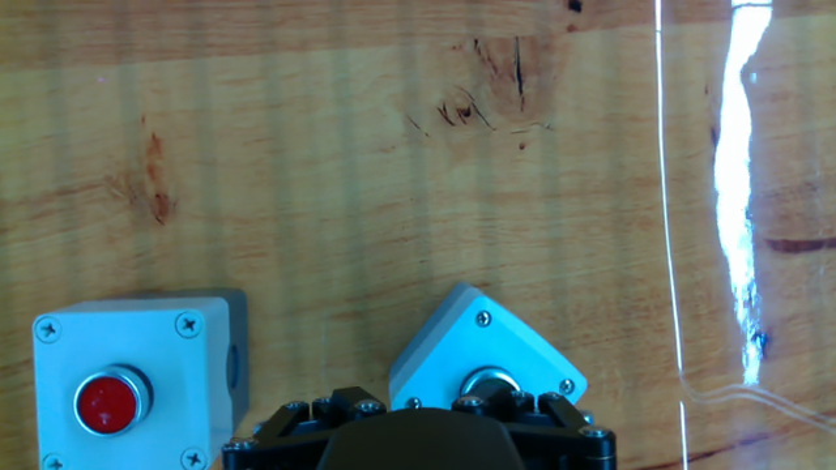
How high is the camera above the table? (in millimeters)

352 mm

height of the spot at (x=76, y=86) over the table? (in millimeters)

0 mm

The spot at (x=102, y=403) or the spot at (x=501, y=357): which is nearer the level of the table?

the spot at (x=501, y=357)

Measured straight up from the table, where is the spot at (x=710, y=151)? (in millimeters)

0 mm

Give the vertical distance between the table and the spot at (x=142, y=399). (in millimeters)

95 mm

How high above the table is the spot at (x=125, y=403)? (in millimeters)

97 mm

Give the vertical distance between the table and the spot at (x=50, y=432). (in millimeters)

84 mm

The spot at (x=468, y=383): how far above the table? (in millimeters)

81 mm

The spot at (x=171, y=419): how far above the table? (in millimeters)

85 mm

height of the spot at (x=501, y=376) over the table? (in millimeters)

84 mm

